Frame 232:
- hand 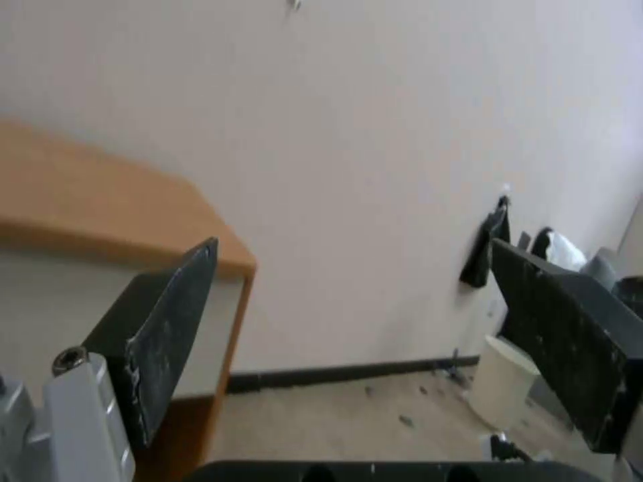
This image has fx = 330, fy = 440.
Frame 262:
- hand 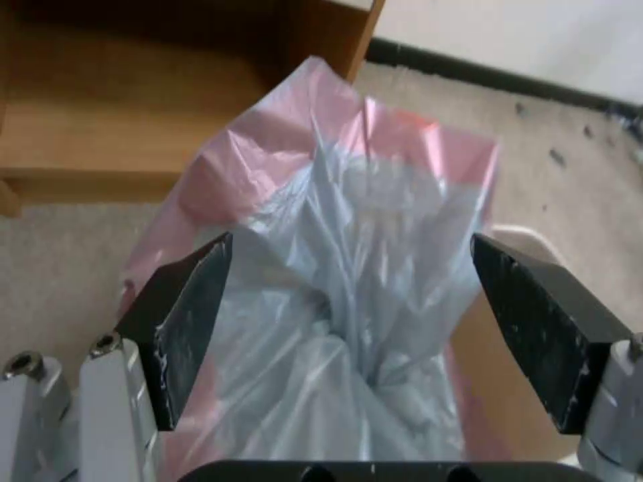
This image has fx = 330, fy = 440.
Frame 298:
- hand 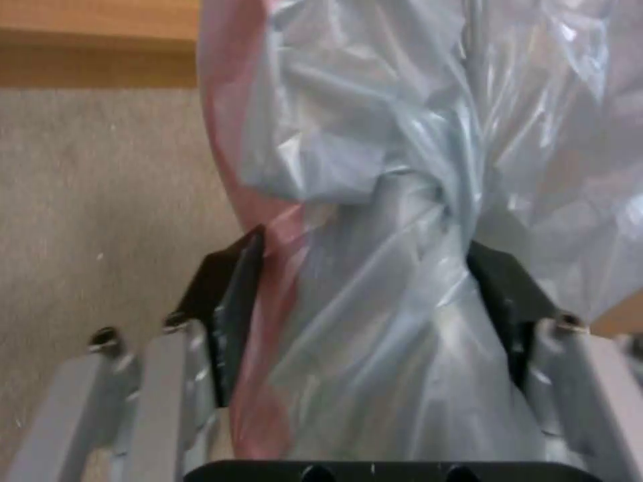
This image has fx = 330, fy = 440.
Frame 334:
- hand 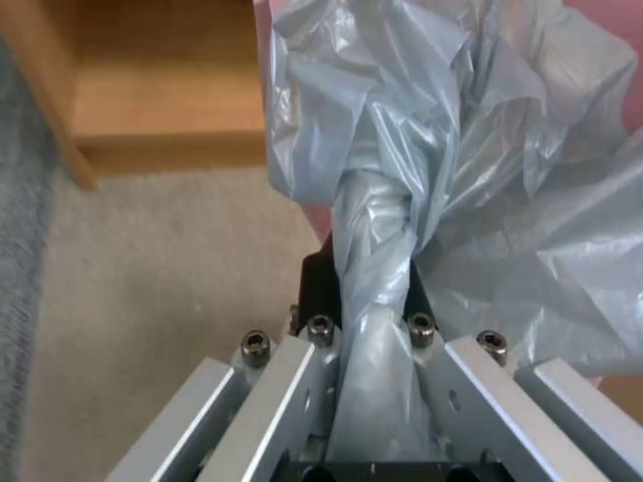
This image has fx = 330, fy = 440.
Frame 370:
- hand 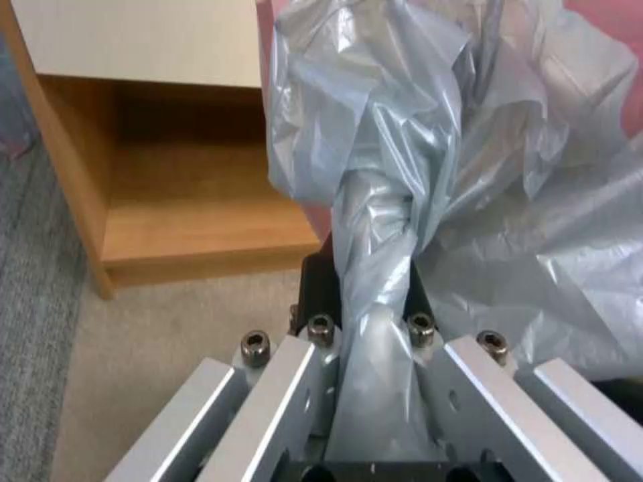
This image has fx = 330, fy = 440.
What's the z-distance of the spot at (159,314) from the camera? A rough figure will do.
Around 19 inches.
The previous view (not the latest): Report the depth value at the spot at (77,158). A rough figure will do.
About 14 inches from the camera.
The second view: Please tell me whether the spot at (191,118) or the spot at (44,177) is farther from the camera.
That's the spot at (191,118).
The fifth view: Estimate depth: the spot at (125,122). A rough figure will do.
Approximately 23 inches.
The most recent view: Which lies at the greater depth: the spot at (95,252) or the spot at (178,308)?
The spot at (178,308) lies farther out.
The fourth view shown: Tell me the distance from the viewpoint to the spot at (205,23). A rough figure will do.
It's 17 inches away.
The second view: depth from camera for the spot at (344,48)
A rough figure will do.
The depth is 16 inches.
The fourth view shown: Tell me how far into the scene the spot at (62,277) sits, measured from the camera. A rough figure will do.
The spot at (62,277) sits about 13 inches away.
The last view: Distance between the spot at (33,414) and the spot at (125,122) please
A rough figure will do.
About 15 inches, straight-line.
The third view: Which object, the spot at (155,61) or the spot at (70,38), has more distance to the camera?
The spot at (155,61) is further.
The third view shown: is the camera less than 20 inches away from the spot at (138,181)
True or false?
true
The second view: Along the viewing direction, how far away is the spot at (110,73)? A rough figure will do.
The camera is 18 inches from the spot at (110,73).
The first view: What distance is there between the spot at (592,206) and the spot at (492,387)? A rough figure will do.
Estimated: 58 inches.
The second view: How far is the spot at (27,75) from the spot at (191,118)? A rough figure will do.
I'd say 8 inches.
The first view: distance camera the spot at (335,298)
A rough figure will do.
About 43 inches.
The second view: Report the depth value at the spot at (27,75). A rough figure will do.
The camera is 16 inches from the spot at (27,75).
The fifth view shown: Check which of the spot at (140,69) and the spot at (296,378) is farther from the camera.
My answer is the spot at (140,69).
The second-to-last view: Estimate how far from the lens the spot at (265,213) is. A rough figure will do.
Around 17 inches.
